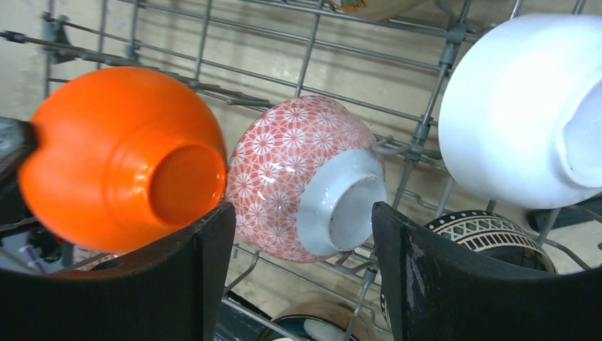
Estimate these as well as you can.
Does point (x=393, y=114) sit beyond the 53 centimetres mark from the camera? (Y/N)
N
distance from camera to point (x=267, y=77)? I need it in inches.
12.1 inches
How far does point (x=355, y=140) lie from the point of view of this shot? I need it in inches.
6.8 inches
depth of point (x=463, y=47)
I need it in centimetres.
24.7 centimetres
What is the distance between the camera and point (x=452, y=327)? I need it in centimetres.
6.9 centimetres
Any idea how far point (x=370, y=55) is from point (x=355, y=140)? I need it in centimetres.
13.8 centimetres
